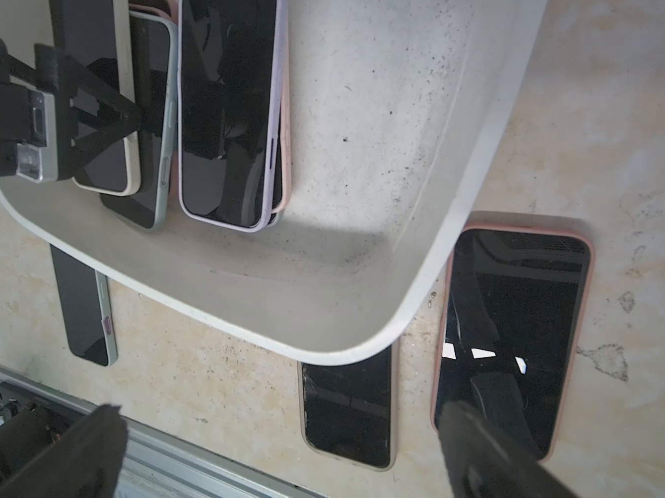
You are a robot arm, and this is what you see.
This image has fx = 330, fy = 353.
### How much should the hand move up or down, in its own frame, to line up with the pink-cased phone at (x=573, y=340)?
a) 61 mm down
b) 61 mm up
a

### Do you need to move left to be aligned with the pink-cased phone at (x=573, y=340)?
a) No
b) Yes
a

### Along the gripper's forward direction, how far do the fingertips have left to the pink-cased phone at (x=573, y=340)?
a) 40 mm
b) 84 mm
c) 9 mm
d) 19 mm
b

